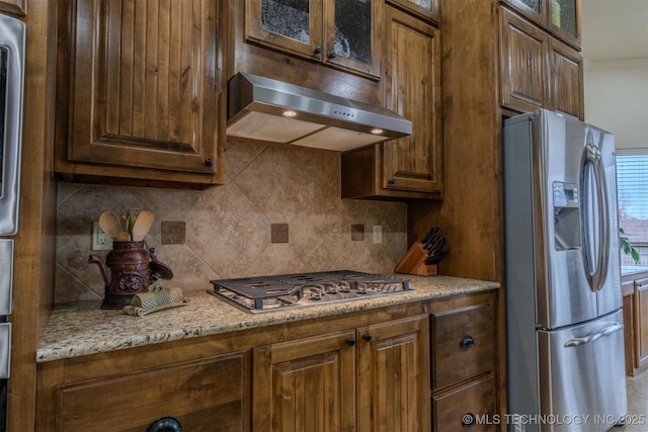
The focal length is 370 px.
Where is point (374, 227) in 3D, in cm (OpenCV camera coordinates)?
(31, 7, 233)

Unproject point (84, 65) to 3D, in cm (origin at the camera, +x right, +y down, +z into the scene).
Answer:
(-76, -48, 119)

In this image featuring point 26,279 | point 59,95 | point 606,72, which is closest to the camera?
point 26,279

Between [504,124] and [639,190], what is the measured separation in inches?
122

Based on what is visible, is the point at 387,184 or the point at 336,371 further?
the point at 387,184

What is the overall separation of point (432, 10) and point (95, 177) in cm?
199

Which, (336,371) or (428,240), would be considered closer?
(336,371)

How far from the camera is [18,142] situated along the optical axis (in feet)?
2.70

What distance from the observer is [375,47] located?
1859 mm

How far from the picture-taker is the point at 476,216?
203 cm

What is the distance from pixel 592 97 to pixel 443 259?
3344mm

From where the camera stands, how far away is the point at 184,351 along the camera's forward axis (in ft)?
3.37

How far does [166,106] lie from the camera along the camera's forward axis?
1329mm

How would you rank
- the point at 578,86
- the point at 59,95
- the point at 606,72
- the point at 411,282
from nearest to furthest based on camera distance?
the point at 59,95 → the point at 411,282 → the point at 578,86 → the point at 606,72

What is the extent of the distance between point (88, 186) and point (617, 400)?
114 inches

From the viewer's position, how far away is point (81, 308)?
1.32m

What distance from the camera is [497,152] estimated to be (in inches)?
77.6

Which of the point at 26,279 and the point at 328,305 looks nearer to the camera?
the point at 26,279

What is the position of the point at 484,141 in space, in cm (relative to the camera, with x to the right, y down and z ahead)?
(86, -40, 200)

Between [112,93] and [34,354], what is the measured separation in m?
0.82

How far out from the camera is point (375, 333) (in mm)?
1398

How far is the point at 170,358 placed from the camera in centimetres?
101

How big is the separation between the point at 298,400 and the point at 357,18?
1.69 meters
